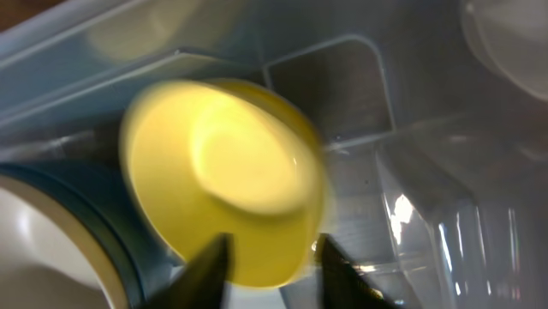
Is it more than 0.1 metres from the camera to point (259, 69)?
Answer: Yes.
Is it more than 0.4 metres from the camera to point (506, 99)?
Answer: No.
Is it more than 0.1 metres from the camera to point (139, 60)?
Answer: Yes.
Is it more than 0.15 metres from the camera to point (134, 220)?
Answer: Yes.
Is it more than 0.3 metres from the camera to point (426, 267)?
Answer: No.
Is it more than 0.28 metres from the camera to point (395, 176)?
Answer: No.
